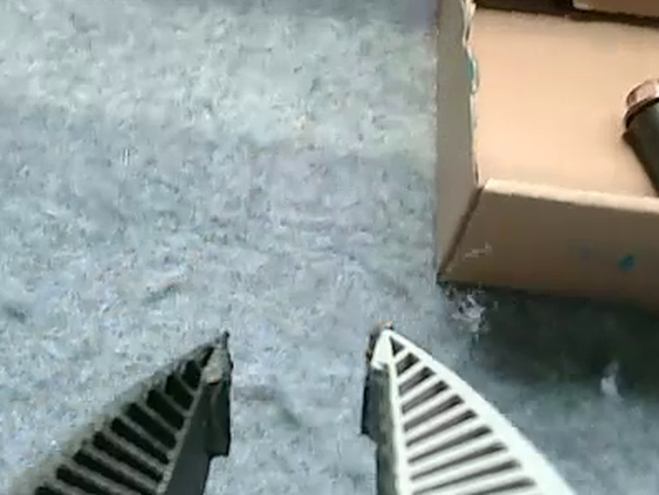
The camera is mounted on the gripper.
pixel [158, 38] range from camera = 27.8 cm
the cardboard box at [605, 250] range from camera = 20.5 cm
pixel [333, 317] range from camera = 22.3 cm
pixel [626, 350] range from camera = 22.5 cm
pixel [247, 45] range from camera = 28.0 cm
pixel [158, 413] range from camera = 11.1 cm
distance between the cardboard box at [605, 250] and pixel [333, 317] = 7.6 cm
